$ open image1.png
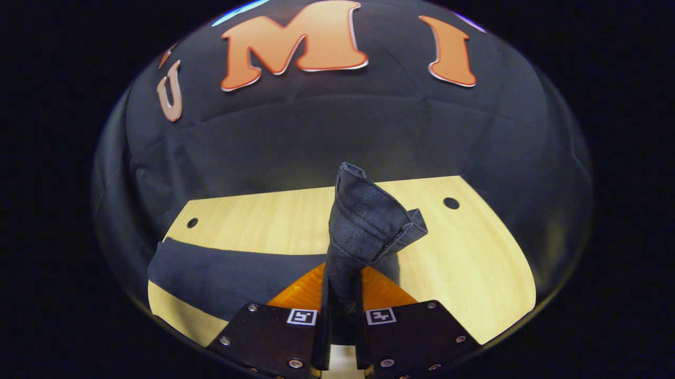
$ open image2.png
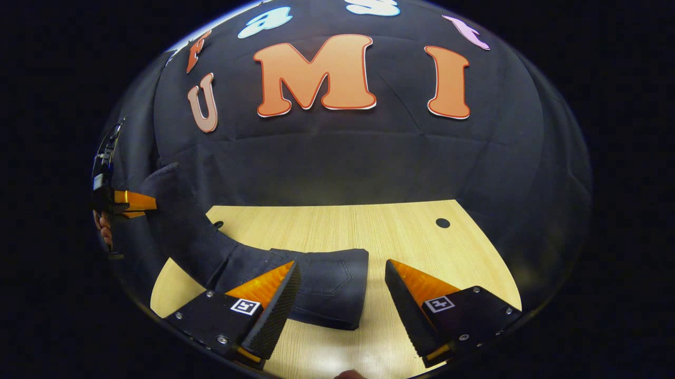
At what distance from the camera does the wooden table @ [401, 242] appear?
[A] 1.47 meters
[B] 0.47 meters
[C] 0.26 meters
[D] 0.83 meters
[B]
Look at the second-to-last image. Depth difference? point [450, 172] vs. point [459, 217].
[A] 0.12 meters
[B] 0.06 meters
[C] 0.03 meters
[A]
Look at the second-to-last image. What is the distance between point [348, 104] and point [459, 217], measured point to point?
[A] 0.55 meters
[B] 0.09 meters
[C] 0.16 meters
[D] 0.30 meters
[D]
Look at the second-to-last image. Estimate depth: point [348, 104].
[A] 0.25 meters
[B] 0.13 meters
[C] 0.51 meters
[A]
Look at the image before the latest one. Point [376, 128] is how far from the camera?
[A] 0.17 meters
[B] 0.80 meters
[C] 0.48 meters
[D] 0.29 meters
[D]
